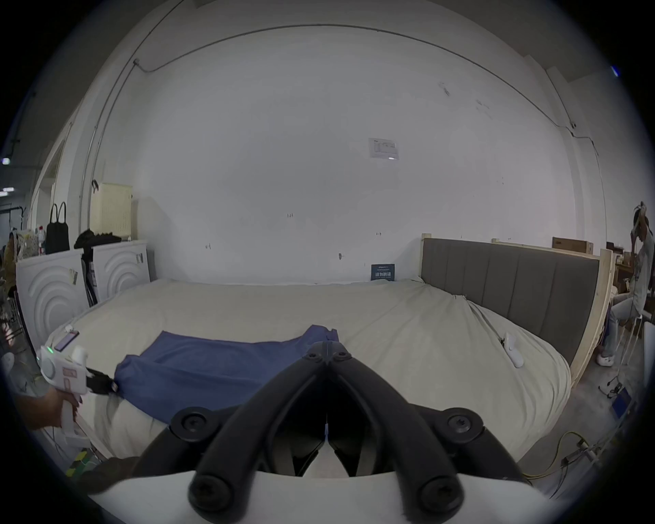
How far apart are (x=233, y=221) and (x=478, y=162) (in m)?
2.123

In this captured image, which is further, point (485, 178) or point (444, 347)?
point (485, 178)

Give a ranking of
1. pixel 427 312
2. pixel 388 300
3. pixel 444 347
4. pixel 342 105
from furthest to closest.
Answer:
pixel 342 105 → pixel 388 300 → pixel 427 312 → pixel 444 347

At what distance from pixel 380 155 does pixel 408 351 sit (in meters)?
1.283

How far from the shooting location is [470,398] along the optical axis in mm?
274

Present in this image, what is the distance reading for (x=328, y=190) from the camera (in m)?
1.262

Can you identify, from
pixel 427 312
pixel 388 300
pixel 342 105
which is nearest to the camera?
pixel 427 312

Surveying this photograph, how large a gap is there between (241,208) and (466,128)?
82.02 inches

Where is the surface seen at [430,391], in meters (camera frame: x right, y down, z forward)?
(0.230, 0.287, 0.330)

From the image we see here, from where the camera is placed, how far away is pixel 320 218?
4.229ft

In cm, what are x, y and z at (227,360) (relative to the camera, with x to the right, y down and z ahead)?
(-27.2, 26.5, 43.9)

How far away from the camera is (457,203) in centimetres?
130.1

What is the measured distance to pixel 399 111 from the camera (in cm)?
117.4

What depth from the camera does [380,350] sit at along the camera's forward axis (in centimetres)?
50.4

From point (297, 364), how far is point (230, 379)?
422 mm

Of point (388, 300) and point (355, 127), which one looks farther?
point (355, 127)

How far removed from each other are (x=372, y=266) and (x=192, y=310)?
1136 millimetres

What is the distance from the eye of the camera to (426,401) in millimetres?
305

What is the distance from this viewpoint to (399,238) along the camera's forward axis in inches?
52.29

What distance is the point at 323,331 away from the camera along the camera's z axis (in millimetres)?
590

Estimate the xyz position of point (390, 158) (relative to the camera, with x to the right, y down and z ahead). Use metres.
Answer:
(0.457, -0.759, 1.240)

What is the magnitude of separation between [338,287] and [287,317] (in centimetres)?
48.4

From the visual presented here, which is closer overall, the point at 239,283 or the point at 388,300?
the point at 388,300
